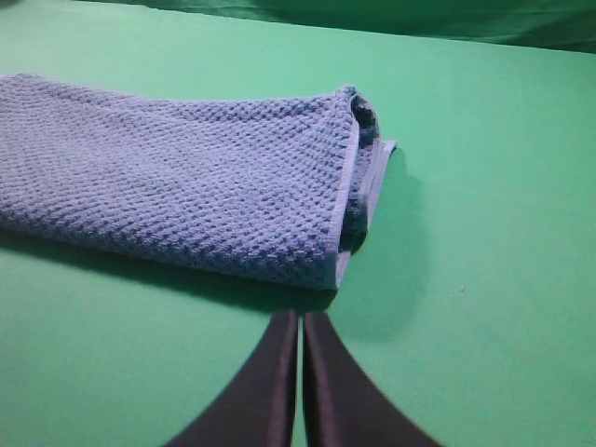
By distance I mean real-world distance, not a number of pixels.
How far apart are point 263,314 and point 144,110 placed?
0.829 ft

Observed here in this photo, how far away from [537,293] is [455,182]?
12.0 cm

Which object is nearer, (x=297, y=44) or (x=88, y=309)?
(x=88, y=309)

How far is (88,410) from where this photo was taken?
236mm

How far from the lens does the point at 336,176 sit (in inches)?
11.87

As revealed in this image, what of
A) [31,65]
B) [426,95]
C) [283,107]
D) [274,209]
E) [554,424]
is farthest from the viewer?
[31,65]

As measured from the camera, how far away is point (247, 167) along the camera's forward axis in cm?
35.3

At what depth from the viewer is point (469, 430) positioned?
22.2 cm

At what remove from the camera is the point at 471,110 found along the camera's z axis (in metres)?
0.472

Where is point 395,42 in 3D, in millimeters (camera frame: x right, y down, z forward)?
(133, -231, 630)

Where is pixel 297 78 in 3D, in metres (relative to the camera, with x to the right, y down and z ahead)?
(-0.001, -0.159, 0.550)

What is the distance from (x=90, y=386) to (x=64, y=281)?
8.7 cm

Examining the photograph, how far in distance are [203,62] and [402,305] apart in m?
0.444

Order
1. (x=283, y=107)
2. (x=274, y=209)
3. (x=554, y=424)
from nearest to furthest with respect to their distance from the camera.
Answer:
(x=554, y=424) < (x=274, y=209) < (x=283, y=107)

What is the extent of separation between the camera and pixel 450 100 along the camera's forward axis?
49.2 centimetres

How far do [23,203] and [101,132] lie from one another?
0.109 meters

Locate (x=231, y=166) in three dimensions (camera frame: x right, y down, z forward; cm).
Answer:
(-5.2, -3.5, 35.7)

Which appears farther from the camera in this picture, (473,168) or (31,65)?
(31,65)

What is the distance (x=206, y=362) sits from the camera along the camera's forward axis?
25.4 cm

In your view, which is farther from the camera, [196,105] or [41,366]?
[196,105]

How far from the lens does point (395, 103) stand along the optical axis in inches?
19.30

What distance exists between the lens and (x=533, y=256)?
1.016 feet

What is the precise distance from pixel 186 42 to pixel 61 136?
0.306m
